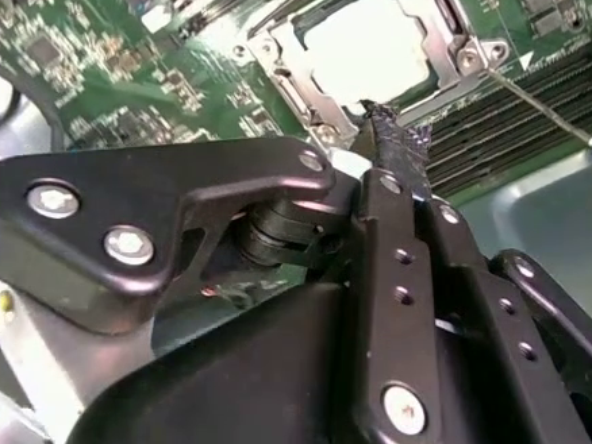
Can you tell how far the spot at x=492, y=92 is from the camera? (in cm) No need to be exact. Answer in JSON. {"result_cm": 22}
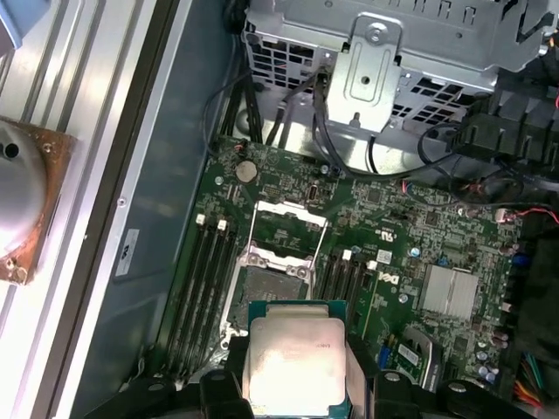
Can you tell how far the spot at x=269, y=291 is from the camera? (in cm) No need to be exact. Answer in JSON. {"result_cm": 32}
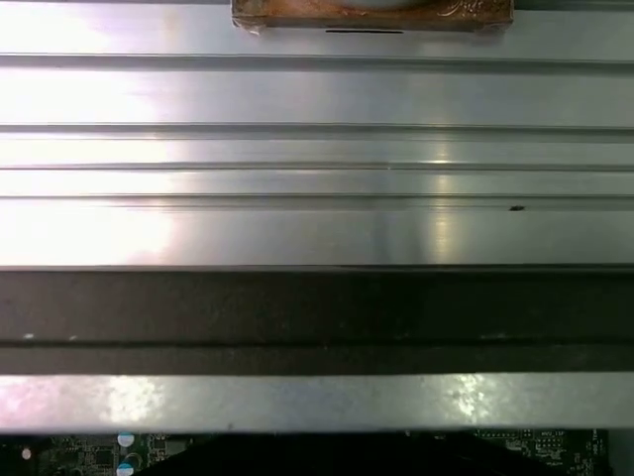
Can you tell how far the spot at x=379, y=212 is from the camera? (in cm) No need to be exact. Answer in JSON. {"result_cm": 23}
